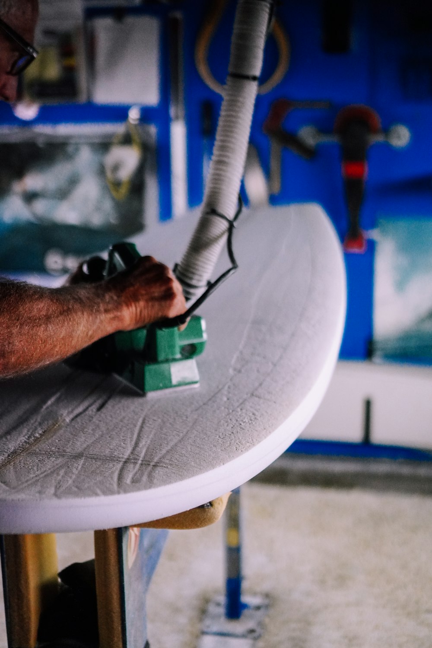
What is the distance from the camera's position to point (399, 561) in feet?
7.13

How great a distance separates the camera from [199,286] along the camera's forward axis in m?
1.23

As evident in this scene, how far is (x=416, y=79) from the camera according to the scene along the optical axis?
2.41m

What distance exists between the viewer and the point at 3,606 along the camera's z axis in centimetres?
206

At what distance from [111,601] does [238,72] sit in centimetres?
101

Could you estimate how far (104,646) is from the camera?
1.00 meters

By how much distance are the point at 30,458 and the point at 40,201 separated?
2226mm

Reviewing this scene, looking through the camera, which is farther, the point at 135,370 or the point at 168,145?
the point at 168,145

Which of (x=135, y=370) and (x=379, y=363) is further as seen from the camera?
(x=379, y=363)

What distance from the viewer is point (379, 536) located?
232 cm

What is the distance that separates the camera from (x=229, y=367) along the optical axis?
112cm

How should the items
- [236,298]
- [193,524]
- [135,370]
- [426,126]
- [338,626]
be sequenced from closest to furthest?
[193,524] < [135,370] < [236,298] < [338,626] < [426,126]

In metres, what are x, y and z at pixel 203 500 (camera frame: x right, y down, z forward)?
(-0.02, 0.24, 0.79)

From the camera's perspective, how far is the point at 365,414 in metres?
2.68

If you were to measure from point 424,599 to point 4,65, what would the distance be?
2.00 metres

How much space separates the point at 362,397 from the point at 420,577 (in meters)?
0.80

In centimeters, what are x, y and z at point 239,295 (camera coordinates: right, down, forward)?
(6, -7, 146)

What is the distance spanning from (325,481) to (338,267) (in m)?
1.48

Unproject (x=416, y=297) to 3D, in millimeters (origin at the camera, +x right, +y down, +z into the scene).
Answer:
(886, -119, 2605)

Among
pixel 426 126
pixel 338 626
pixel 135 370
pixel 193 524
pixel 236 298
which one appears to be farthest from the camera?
pixel 426 126

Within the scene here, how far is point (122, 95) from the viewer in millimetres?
2650

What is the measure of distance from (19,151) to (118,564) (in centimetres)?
233

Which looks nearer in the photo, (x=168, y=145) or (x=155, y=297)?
(x=155, y=297)
